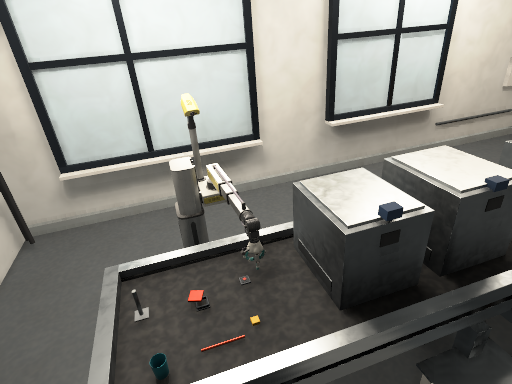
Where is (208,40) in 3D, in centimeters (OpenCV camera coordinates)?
(-53.8, -171.4, 356.1)

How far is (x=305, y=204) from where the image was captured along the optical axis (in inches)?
64.99

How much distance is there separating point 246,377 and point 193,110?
65.83 inches

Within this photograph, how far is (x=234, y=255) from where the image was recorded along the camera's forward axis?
194.2 cm

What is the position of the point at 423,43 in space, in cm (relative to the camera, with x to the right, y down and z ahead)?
(236.2, -209.4, 443.8)

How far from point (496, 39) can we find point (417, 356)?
512.3 cm

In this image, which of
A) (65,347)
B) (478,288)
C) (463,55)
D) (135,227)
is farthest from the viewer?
(463,55)

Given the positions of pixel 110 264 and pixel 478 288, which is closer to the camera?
pixel 478 288

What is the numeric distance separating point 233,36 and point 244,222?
2729 millimetres

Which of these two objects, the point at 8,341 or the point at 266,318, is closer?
the point at 266,318

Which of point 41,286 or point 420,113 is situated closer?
point 41,286

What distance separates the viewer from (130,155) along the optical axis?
12.457 ft

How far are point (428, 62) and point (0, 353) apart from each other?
589.9 centimetres

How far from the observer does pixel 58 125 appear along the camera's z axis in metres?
3.456

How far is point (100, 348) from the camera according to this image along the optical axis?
4.425 ft

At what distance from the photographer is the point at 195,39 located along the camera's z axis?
3.516m

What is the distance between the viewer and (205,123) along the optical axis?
395.5 centimetres

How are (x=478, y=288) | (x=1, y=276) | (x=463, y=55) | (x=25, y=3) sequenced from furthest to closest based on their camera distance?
(x=463, y=55) > (x=1, y=276) > (x=25, y=3) > (x=478, y=288)

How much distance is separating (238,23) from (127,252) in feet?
9.369

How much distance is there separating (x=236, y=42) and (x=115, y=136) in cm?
179.0

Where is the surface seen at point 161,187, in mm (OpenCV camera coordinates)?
(-1259, -60, 4193)

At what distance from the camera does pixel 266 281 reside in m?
1.727

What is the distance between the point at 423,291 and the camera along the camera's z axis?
158.9 centimetres
